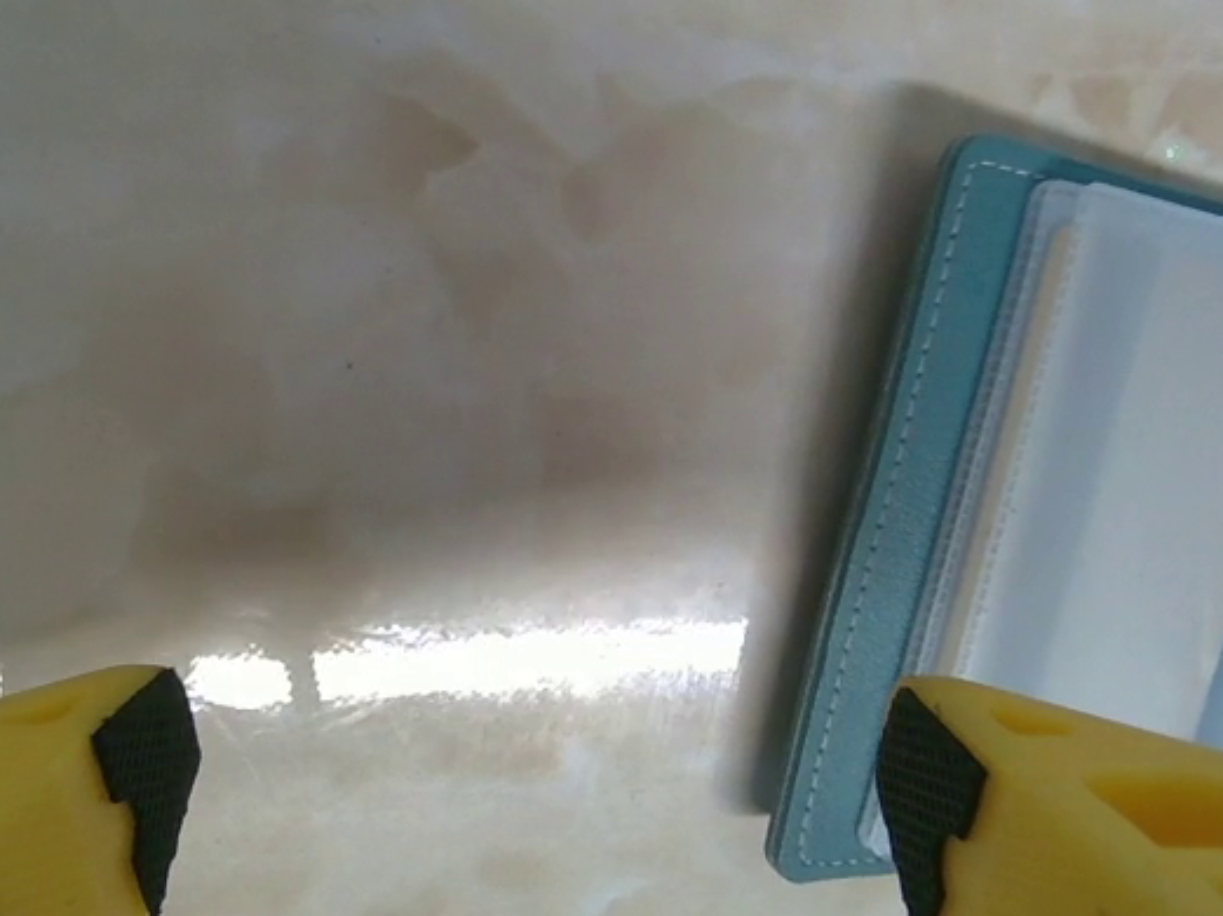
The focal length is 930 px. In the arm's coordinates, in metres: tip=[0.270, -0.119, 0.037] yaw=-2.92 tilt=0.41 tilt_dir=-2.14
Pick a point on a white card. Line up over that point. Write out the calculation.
White card: at (1153, 466)
Spot straight below the gripper: (474, 611)
Offset right in the image ≈ 0.103 m
Offset up in the image ≈ 0.014 m
Image right, in the arm's axes = (cos(yaw), sin(yaw)) = (cos(-2.92), sin(-2.92)) = (-0.976, -0.220)
Image up, in the arm's axes = (-sin(yaw), cos(yaw)) = (0.220, -0.976)
Move = offset right × image right + offset up × image up = 0.103 × (-0.976, -0.220) + 0.014 × (0.220, -0.976) = (-0.097, -0.036) m
Target = tip + move = (0.270, -0.119) + (-0.097, -0.036) = (0.173, -0.155) m
Length of the move = √((-0.097)² + (-0.036)²) = 0.103 m
Lined up before moving (within 0.02 m)? 0.103 ≥ 0.02, so no
